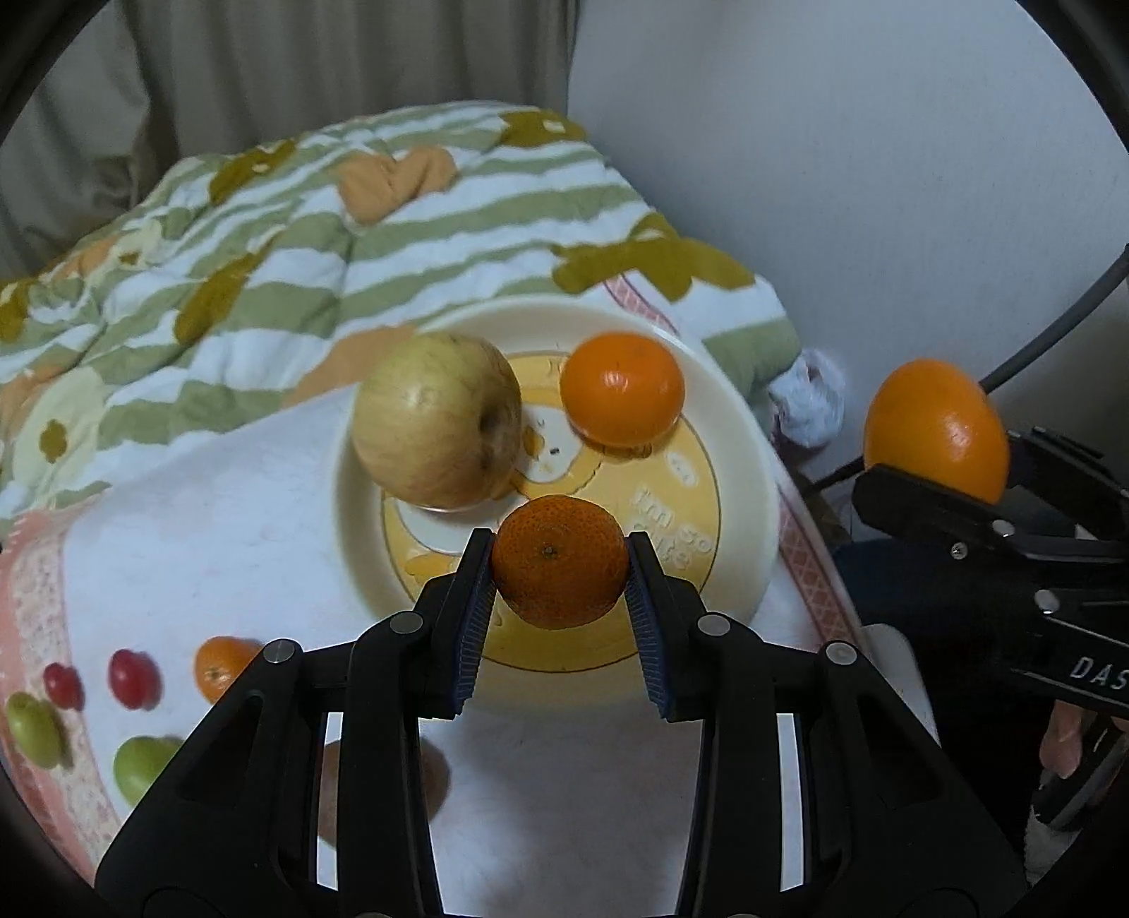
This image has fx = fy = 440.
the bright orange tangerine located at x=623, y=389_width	5.7 cm
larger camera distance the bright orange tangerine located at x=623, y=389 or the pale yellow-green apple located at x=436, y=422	The bright orange tangerine
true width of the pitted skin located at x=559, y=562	3.4 cm
